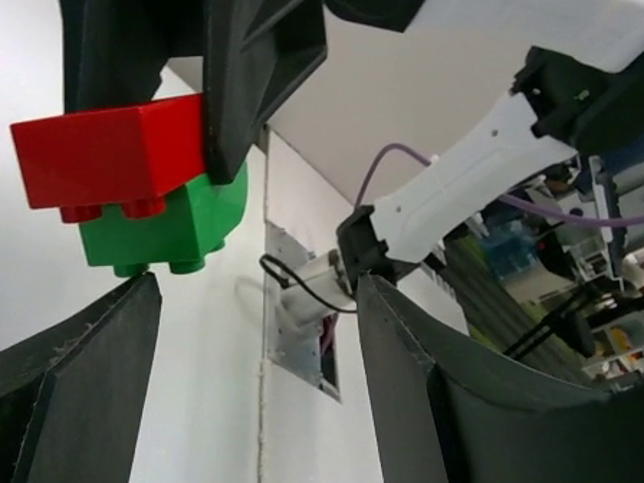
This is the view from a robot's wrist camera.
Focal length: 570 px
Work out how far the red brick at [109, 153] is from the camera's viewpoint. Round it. 11 centimeters.
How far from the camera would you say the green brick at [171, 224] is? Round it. 13 centimeters.
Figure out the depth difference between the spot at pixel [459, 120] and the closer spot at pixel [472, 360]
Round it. 77 centimeters.
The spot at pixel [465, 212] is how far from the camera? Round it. 53 centimeters.
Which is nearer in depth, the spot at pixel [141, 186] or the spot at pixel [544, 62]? The spot at pixel [141, 186].
